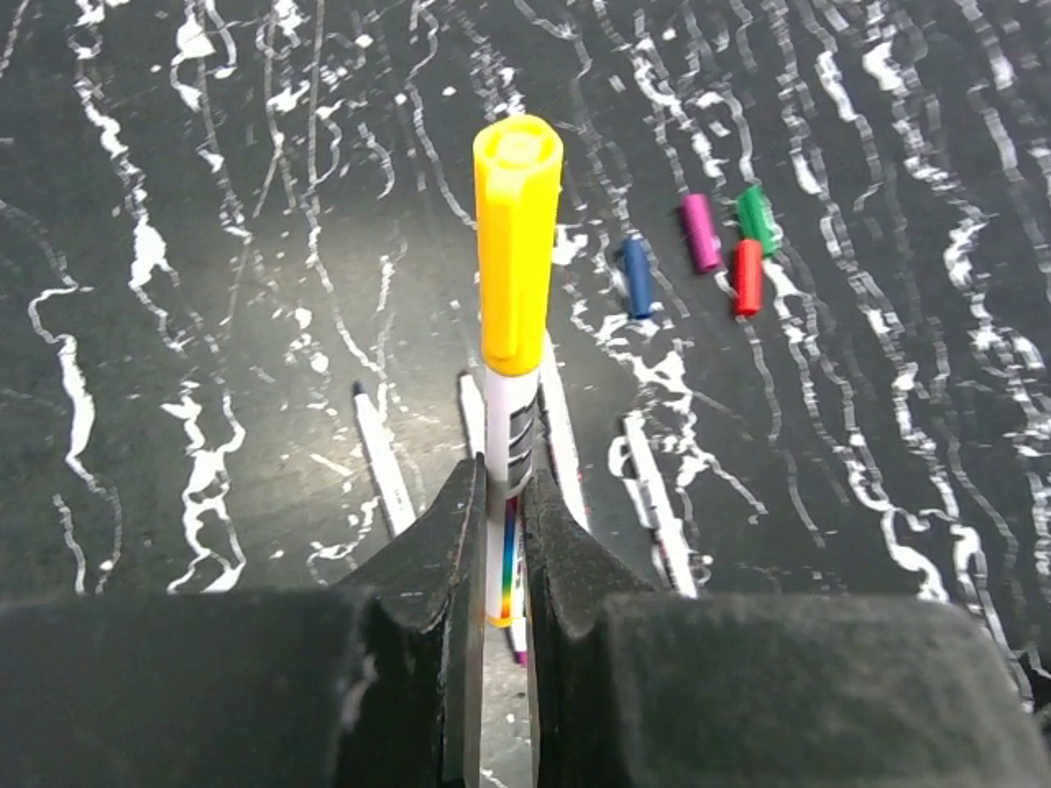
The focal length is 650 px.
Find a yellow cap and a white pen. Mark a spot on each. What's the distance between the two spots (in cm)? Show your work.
Yellow cap: pixel (519, 148), depth ≈ 8.7 cm
White pen: pixel (396, 499), depth ≈ 27.0 cm
Offset in the image plane ≈ 9.1 cm
Depth offset = 27.0 − 8.7 = 18.3 cm
Distance = √(offset in the image plane² + depth offset²) = √(9.1² + 18.3²) = 20.4 cm
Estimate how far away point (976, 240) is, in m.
0.435
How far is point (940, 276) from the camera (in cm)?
41.5
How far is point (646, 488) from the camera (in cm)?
31.0
